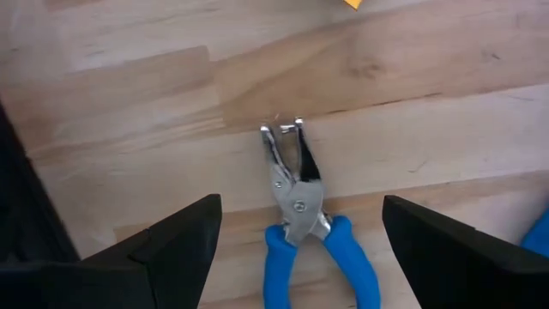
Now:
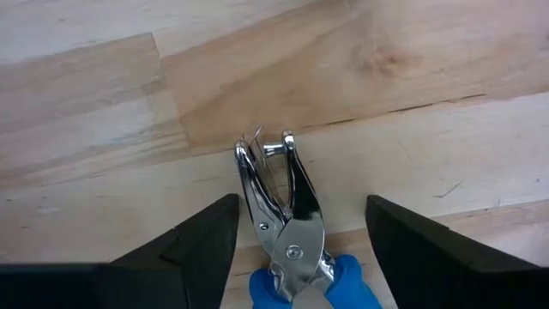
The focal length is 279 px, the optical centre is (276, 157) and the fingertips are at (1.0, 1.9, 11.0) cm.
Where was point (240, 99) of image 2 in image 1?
[265, 93]
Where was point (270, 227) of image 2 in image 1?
[283, 186]
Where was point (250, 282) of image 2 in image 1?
[266, 235]
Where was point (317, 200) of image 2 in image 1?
[318, 169]
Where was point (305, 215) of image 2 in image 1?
[309, 179]
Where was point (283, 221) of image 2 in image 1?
[292, 182]
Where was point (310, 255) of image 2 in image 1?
[312, 209]
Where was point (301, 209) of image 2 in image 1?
[308, 173]
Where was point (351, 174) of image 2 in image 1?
[346, 151]
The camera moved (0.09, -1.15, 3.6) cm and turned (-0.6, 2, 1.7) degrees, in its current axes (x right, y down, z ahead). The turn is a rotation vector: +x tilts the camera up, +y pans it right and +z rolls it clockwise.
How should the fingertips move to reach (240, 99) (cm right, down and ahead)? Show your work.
In image 1: (265, 93)
Lens distortion: small
Without the rotation = (265, 93) rotated by (0.6, -2, -1.7) degrees = (253, 90)
Parallax in x = 253 − 240 = 13 px
Pixels from centre = 253 − 276 = -23 px
Depth = (focal length × move right − pixels from centre × move ahead) / parallax = (279 × 0.09 − (-23) × 3.6) / 13 = (25.11 − (-82.8)) / 13 = 107.91 / 13 = 8.3 cm
Right of the camera = (x − centre x) × depth / focal length = (240 − 276) × 8.3 / 279 = -1.1 cm
Down from the camera = (y − centre y) × depth / focal length = (99 − 157) × 8.3 / 279 = -1.7 cm
From the fingertips = (right, down, depth) − fingertips = (-1.1, -1.7, 8.3) − (1.0, 1.9, 11.0) = (-2.1, -3.6, -2.7) cm
Would the fingertips close on that exact spot? no
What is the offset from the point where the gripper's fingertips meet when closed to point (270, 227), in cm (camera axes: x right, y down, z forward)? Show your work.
In image 1: (283, 186)
Lens distortion: small
Without the rotation = (283, 186) rotated by (0.6, -2, -1.7) degrees = (274, 183)
Parallax in y = 183 − 227 = -44 px
Pixels from centre = 183 − 157 = 26 px
Depth = (focal length × move down − pixels from centre × move ahead) / parallax = (279 × (-1.15) − 26 × 3.6) / (-44) = (-320.85 − 93.6) / (-44) = -414.45 / (-44) = 9.4 cm
Right of the camera = (x − centre x) × depth / focal length = (270 − 276) × 9.4 / 279 = -0.2 cm
Down from the camera = (y − centre y) × depth / focal length = (227 − 157) × 9.4 / 279 = 2.4 cm
From the fingertips = (right, down, depth) − fingertips = (-0.2, 2.4, 9.4) − (1.0, 1.9, 11.0) = (-1.2, 0.5, -1.6) cm
Would the fingertips close on that exact spot? yes
